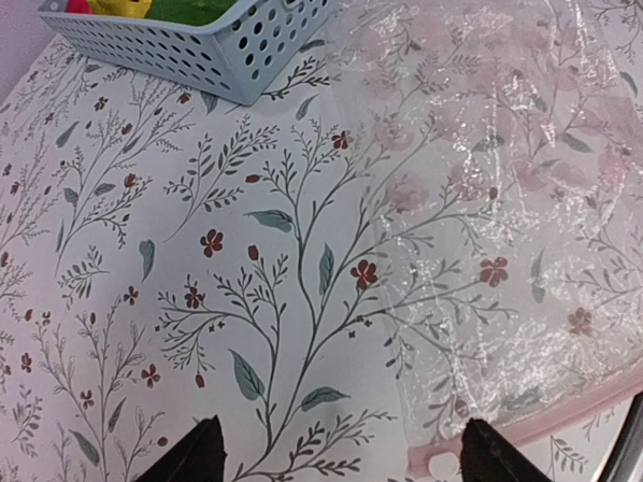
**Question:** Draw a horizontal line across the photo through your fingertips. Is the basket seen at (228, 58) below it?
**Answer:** no

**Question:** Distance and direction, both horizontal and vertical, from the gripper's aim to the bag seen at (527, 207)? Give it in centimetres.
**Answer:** 11.2 centimeters to the right and 2.6 centimeters up

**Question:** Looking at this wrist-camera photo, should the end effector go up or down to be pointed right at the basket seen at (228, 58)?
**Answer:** up

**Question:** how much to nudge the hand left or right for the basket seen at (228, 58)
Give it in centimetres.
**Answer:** 6.8 centimeters to the left

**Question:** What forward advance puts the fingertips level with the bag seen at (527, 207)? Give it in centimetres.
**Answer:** roughly 13.3 centimeters

